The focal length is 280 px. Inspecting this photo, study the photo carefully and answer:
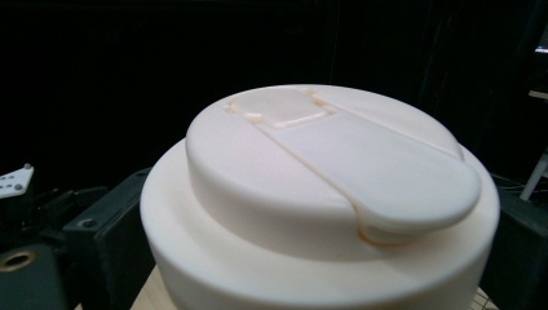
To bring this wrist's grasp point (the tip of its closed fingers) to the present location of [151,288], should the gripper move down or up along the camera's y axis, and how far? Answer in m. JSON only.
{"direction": "down", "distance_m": 0.178}

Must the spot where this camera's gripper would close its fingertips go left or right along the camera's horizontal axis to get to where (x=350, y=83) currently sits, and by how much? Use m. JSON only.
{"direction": "right", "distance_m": 0.446}

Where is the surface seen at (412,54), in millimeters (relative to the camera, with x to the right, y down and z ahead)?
(705, -509, 1403)

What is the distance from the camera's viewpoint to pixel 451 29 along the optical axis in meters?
1.40

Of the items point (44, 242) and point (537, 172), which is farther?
point (537, 172)

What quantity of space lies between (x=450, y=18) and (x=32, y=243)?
1.72 m

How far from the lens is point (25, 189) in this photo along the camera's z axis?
0.31 metres

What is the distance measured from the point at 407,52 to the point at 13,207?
5.185 ft

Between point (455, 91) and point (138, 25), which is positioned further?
point (455, 91)

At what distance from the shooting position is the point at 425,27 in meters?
1.33

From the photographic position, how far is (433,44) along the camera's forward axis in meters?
1.44

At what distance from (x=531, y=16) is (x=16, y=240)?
1687 millimetres

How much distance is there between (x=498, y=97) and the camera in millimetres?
1282

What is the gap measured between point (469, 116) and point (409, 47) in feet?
1.57

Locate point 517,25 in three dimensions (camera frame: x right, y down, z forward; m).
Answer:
(1.022, -0.546, 1.166)

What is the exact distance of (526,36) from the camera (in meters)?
1.16

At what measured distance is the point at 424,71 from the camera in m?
1.50

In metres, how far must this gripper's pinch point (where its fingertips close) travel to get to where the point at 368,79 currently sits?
1.62

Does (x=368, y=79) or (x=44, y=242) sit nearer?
(x=44, y=242)

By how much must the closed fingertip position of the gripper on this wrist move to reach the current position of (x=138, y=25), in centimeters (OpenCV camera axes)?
(-44.4, -43.3, 79.3)

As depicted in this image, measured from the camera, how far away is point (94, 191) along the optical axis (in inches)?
16.30

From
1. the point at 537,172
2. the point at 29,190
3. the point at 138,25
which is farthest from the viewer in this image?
the point at 537,172

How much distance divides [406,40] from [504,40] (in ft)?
1.29

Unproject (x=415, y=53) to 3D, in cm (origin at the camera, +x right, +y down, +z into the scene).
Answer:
(71.4, -51.2, 139.5)

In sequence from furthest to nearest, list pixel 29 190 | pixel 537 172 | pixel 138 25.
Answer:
pixel 537 172 → pixel 138 25 → pixel 29 190

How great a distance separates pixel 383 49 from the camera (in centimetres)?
147.1

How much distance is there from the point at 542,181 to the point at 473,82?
809 mm
